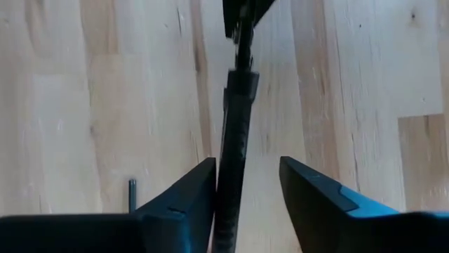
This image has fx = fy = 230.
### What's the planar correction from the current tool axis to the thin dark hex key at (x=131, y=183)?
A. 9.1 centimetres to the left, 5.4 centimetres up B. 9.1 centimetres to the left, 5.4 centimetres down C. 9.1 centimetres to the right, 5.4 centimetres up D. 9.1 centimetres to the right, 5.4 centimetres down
B

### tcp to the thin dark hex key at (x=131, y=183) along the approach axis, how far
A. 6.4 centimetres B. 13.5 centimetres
A

